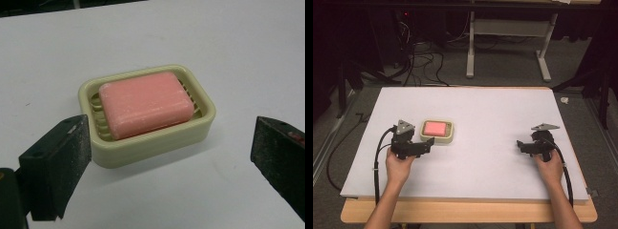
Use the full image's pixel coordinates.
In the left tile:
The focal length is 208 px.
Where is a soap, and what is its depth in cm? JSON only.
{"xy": [147, 103], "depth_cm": 17.8}
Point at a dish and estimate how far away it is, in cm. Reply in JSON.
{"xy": [149, 145], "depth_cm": 18.0}
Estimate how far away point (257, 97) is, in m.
0.260
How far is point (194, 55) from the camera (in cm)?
30.1
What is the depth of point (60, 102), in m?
0.227
